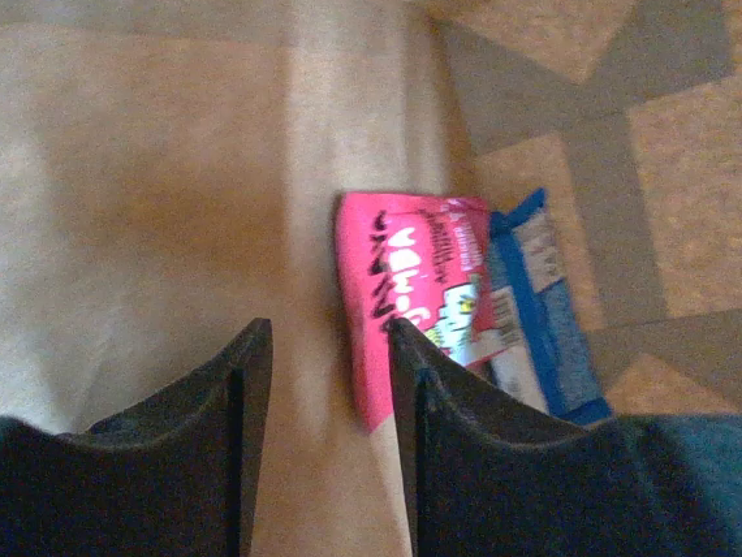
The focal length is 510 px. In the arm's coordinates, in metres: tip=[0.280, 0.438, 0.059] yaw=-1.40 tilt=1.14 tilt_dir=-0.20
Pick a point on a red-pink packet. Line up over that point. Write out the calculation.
Red-pink packet: pixel (410, 250)
Where the gripper would land: (254, 329)
Gap right in the image ~ 0.062 m
Gap up in the image ~ 0.033 m
Image right, in the arm's axes = (cos(yaw), sin(yaw)) = (cos(-1.40), sin(-1.40)) = (0.170, -0.985)
Image up, in the arm's axes = (-sin(yaw), cos(yaw)) = (0.985, 0.170)
Move = gap right * image right + gap up * image up = 0.062 * (0.170, -0.985) + 0.033 * (0.985, 0.170) = (0.043, -0.055) m
Target = tip + move = (0.280, 0.438) + (0.043, -0.055) = (0.323, 0.383) m
Length of the move = sqrt(0.043**2 + (-0.055)**2) = 0.070 m
Already lined up (within 0.02 m)? 0.070 >= 0.02, so no
